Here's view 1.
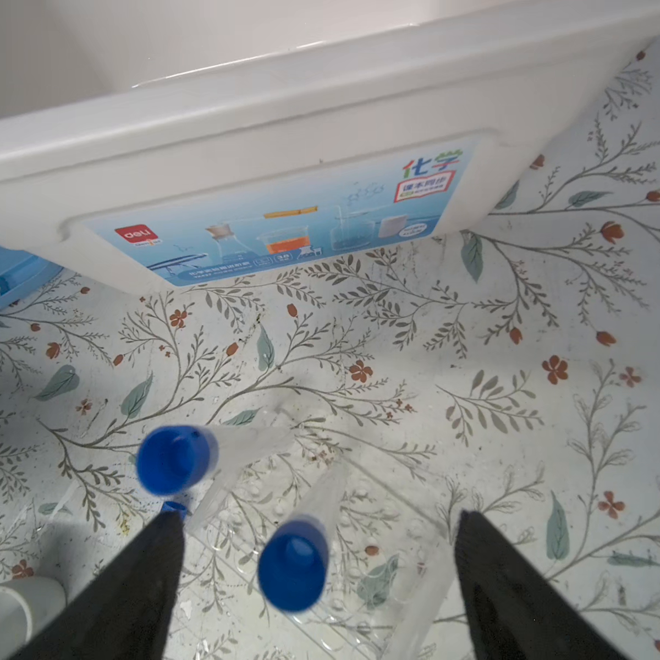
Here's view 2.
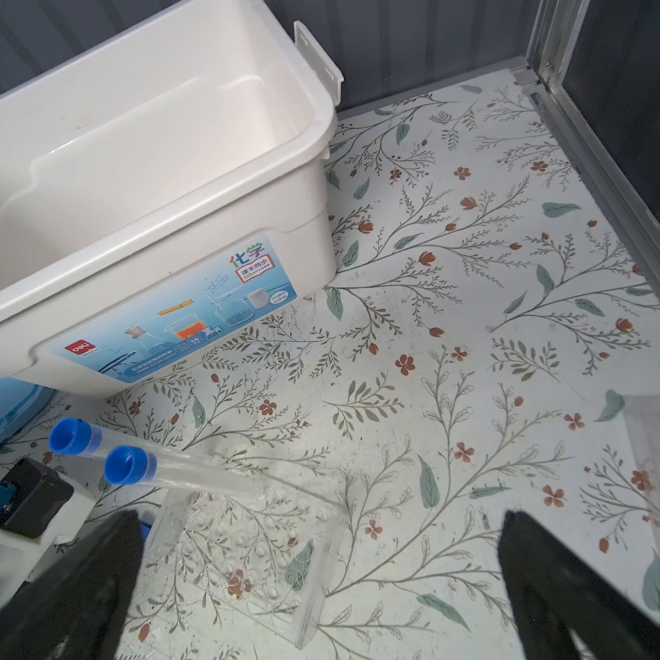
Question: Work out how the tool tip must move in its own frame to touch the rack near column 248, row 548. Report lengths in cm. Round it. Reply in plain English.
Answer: Looks like 5 cm to the left, 19 cm down and 12 cm forward.

